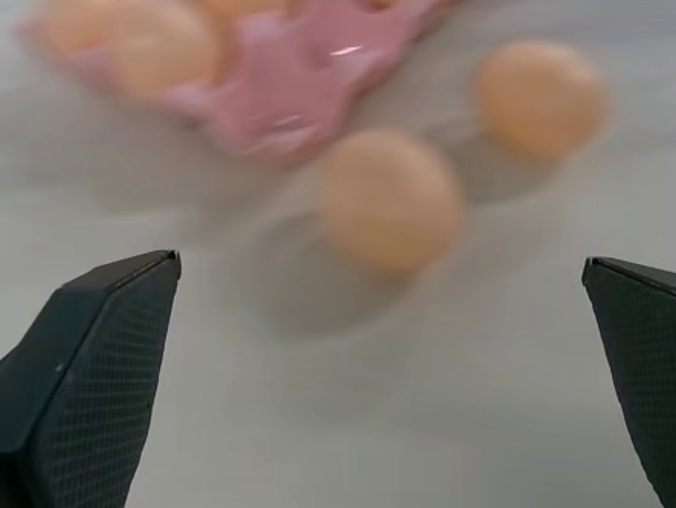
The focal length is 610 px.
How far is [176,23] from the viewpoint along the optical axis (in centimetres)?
20.3

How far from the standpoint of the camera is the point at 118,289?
0.078m

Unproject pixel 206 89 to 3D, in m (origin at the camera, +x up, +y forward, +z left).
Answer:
(0.060, 0.216, 0.047)

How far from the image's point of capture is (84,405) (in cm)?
6.7

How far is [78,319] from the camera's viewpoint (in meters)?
0.070

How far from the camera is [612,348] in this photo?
0.312ft

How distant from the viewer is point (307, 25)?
0.232 m

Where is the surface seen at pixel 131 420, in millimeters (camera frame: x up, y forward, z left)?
(-22, 80, 27)

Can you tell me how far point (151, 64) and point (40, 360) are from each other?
16.0cm

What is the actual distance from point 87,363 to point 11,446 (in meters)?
0.012

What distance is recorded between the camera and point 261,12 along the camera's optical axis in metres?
0.222

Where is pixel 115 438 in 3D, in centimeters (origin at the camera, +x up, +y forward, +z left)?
(-2.3, 7.4, 2.7)

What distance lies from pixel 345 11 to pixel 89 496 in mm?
214

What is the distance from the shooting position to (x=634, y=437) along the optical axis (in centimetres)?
8.7

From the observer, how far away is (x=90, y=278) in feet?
0.267
